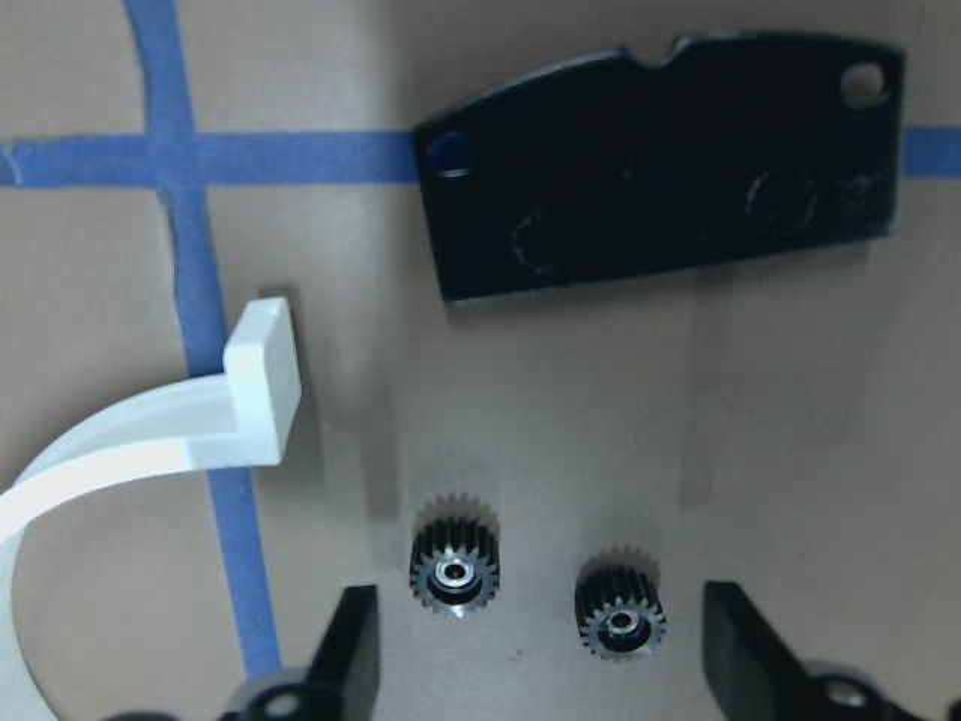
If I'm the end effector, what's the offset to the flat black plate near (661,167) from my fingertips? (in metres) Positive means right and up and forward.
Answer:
(0.021, 0.097, -0.020)
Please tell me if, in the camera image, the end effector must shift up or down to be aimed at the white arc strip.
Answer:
up
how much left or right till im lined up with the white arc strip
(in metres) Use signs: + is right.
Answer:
-0.082
